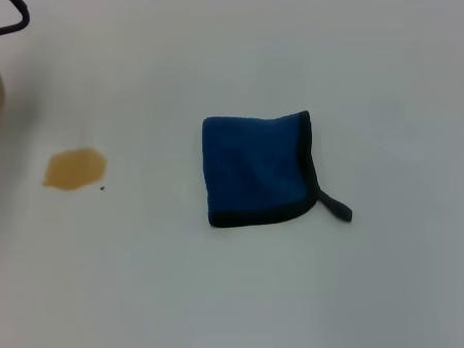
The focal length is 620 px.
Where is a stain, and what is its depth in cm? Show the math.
Position in the image: (74, 169)
Edge pixels: (46, 173), (106, 165)
Size in pixels = sqrt((106 - 46)^2 + (173 - 165)^2) = 61 px
Actual size: about 5.8 cm
Distance from the camera = focal length * actual size / size in pixels = 620 * 5.8 / 61 = 59.0 cm
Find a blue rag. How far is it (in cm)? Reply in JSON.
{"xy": [259, 171], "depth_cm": 58.1}
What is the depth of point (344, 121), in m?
0.620
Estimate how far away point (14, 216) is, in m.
0.584
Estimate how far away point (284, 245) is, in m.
0.549
